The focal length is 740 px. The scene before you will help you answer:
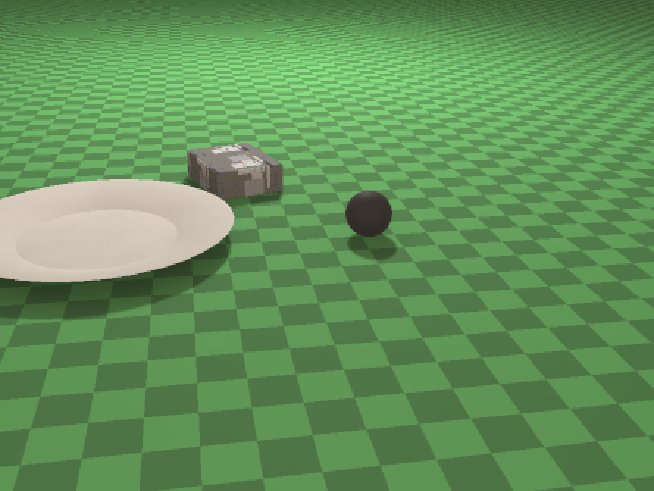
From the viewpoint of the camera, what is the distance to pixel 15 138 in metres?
0.909

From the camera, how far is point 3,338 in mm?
473

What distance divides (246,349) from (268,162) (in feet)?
1.012

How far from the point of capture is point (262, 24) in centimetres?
201.5

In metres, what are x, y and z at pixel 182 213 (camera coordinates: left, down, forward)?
(0.128, -0.028, 0.659)

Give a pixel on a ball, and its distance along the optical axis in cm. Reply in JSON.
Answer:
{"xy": [368, 213], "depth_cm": 61.5}

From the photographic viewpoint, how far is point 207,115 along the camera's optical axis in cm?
103.7

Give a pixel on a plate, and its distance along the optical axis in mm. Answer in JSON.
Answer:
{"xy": [90, 231], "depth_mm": 629}

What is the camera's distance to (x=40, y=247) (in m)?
0.596

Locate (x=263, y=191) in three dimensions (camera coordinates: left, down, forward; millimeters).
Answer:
(63, -53, 735)

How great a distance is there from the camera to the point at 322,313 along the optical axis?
0.511 metres

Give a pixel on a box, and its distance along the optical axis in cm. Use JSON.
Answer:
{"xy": [234, 171], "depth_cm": 71.2}

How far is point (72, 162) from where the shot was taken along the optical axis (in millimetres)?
823

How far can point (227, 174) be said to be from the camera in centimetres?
70.9
